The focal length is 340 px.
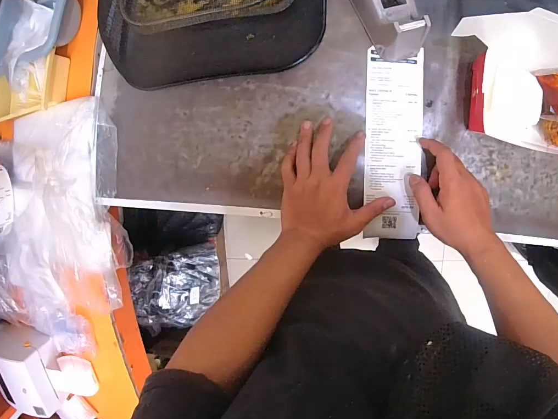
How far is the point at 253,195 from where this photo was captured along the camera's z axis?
494 millimetres

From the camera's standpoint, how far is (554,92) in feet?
1.086

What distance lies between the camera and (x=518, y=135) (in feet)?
1.310

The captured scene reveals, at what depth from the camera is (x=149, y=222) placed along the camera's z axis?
4.368ft

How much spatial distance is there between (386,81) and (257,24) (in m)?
0.202

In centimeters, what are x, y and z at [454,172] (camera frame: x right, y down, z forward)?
(21.3, -4.9, 37.5)

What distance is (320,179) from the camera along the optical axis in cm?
43.9

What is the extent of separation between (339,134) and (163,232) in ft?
3.370

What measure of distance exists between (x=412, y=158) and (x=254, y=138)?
22.3 centimetres

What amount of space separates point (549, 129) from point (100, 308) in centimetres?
79.8

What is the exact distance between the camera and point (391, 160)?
44.9 centimetres

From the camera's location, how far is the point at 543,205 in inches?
16.17

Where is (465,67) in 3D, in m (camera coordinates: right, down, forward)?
(0.252, -0.211, 0.399)

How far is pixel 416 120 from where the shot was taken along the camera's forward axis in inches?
16.90

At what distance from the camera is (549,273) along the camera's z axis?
88.7 cm

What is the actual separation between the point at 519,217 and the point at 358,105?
0.301 meters

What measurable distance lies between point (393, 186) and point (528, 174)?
0.218 metres

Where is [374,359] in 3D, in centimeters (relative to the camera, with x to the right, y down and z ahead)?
(7.4, 12.1, 24.7)
